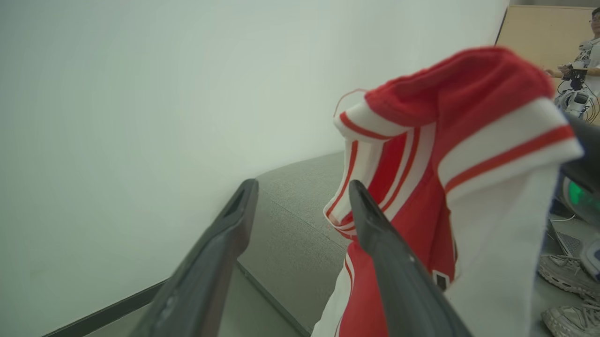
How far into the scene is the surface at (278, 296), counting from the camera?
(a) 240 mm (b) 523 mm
(b)
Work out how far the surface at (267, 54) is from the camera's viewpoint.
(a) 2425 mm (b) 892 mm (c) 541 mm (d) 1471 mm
(c)
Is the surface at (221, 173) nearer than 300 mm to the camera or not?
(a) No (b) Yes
(a)
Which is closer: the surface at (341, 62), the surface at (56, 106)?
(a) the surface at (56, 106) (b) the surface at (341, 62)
(a)
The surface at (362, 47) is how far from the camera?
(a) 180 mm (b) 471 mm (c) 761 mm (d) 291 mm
(c)
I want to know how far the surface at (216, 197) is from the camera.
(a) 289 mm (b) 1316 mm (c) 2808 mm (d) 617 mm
(d)
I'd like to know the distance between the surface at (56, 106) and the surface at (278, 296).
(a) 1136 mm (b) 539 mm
(b)
